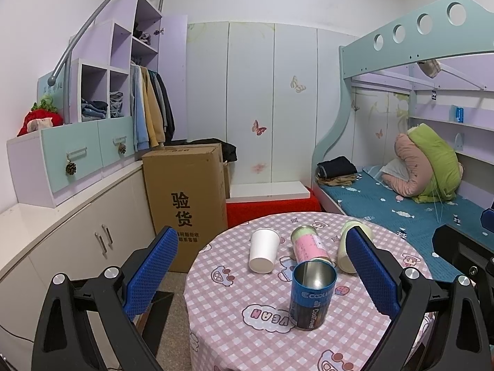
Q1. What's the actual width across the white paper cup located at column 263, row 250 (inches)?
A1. 2.4 inches

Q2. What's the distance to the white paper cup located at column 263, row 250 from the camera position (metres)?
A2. 0.433 metres

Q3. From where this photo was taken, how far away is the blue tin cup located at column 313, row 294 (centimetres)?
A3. 25.1 centimetres

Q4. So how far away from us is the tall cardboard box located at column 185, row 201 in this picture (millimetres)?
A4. 1177 millimetres

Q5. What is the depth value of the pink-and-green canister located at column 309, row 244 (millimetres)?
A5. 426 millimetres

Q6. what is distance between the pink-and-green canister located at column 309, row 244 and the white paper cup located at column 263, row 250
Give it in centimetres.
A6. 9.9 centimetres

